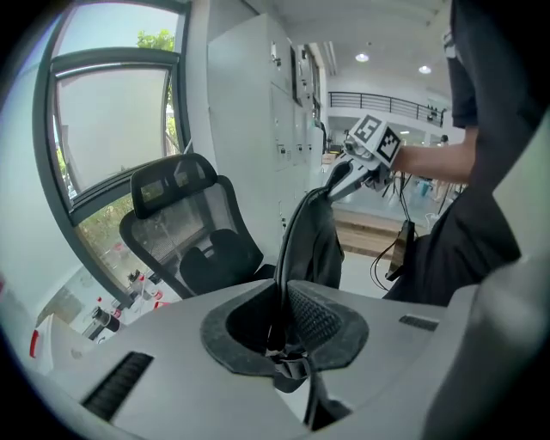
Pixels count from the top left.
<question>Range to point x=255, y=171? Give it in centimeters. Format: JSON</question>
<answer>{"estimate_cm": 67.9}</answer>
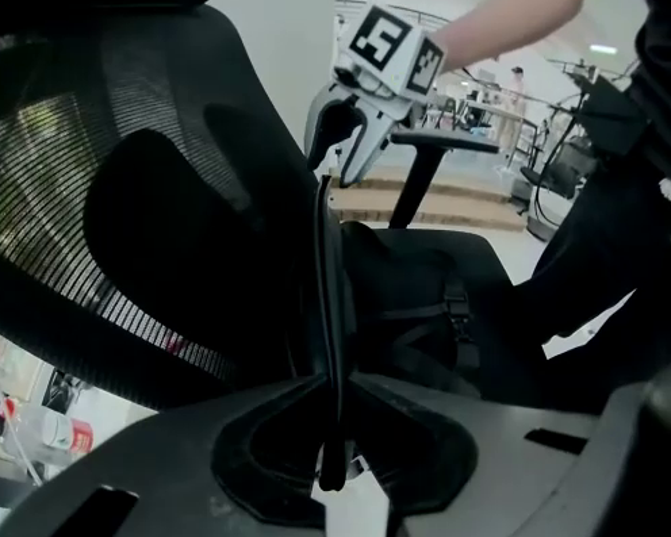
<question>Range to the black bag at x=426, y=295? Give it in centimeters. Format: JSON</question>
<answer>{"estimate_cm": 36.2}</answer>
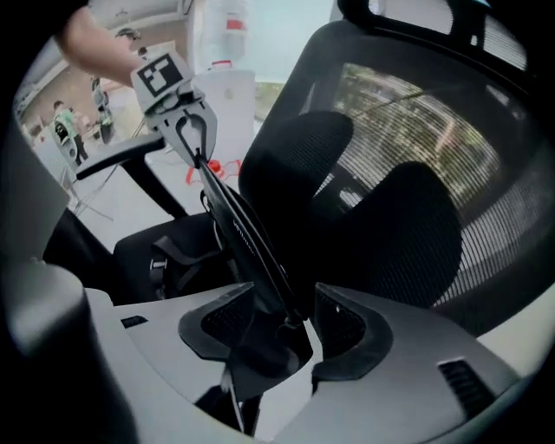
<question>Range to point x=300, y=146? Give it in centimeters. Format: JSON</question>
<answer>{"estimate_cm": 19.2}</answer>
